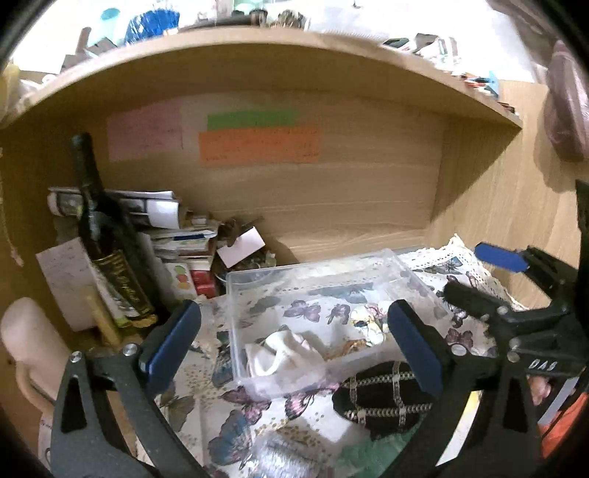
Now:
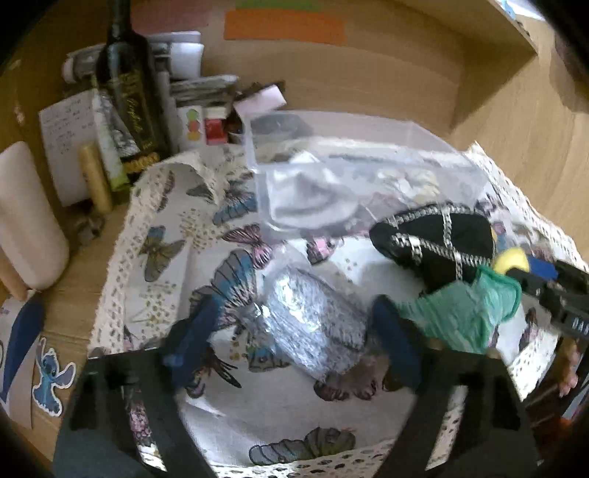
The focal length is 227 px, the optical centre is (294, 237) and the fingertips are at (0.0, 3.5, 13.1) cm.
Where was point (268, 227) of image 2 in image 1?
[256, 393]
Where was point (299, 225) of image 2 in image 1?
[279, 392]
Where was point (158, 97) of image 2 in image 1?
[144, 256]
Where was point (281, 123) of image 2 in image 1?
[260, 274]
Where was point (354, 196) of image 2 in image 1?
[324, 360]
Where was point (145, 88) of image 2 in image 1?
[132, 263]
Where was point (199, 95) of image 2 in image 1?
[182, 253]
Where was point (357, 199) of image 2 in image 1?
[327, 361]
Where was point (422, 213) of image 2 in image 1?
[376, 379]
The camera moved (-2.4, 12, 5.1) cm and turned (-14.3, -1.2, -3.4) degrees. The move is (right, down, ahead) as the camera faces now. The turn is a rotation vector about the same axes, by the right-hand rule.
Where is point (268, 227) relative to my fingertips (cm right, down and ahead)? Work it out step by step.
Same point in image 1: (256, 393)
Lens distortion: too large to triangulate
Depth ~ 18.0 cm
Right of the camera = (x - centre x) * depth / focal length = (268 - 294) * 18.0 / 227 = -2.1 cm
Down from the camera = (y - centre y) * depth / focal length = (227 - 237) * 18.0 / 227 = -0.8 cm
Offset = (right, down, depth) - fingertips = (-2.1, -0.8, 18.0) - (0.0, 3.5, 13.1) = (-2.1, -4.3, 4.9) cm
Between the fingers? no
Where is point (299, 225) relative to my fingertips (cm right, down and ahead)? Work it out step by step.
Same point in image 1: (279, 392)
Lens distortion: too large to triangulate
Depth ~ 18.5 cm
Right of the camera = (x - centre x) * depth / focal length = (299 - 294) * 18.5 / 227 = 0.4 cm
Down from the camera = (y - centre y) * depth / focal length = (225 - 237) * 18.5 / 227 = -1.0 cm
Offset = (right, down, depth) - fingertips = (0.4, -1.0, 18.5) - (0.0, 3.5, 13.1) = (0.4, -4.5, 5.4) cm
Between the fingers? no
